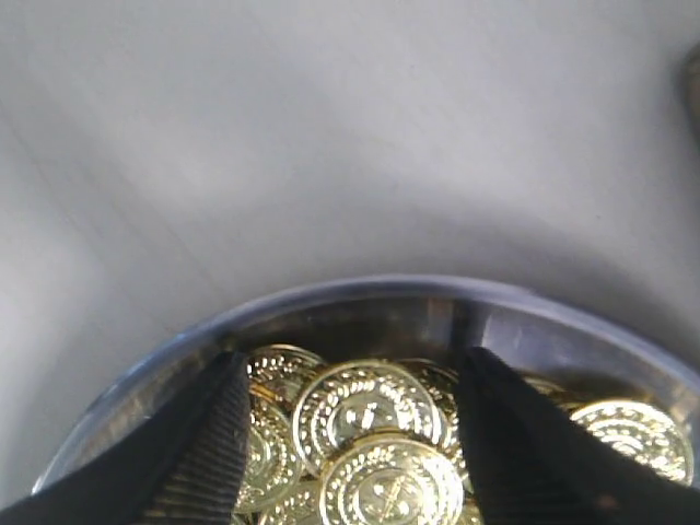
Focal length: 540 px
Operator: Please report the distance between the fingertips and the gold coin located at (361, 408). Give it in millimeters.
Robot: 4
